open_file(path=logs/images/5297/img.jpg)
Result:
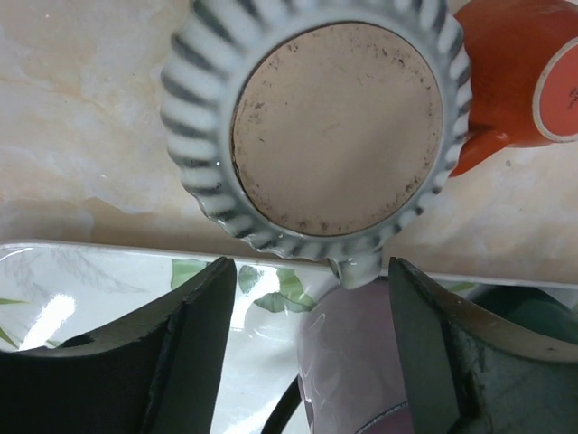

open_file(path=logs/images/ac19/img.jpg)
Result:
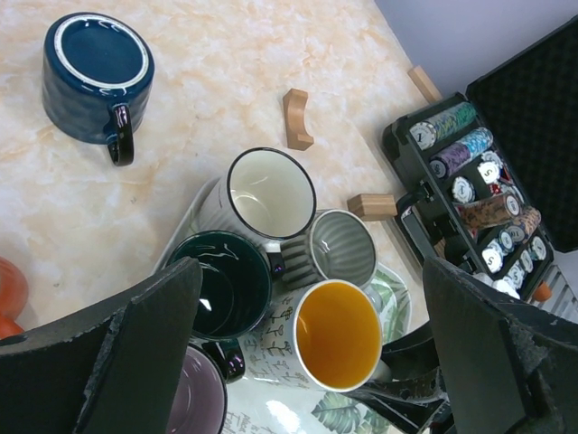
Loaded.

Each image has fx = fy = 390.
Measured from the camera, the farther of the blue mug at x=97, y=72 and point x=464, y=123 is point x=464, y=123.
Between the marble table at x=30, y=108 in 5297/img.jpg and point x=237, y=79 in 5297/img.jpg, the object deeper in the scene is the marble table at x=30, y=108 in 5297/img.jpg.
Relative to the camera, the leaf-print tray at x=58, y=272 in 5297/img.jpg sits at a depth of 19.2 centimeters.
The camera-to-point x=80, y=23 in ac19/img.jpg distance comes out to 33.0 centimeters.
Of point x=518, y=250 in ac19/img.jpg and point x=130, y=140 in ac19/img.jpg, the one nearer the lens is point x=130, y=140 in ac19/img.jpg.
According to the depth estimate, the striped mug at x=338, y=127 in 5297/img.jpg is 10.2 centimeters from the camera.
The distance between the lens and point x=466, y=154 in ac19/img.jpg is 57.9 centimeters.
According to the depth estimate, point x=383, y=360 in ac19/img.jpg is 34.6 centimeters from the camera.
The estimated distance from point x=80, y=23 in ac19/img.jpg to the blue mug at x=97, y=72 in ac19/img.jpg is 4.6 centimeters.
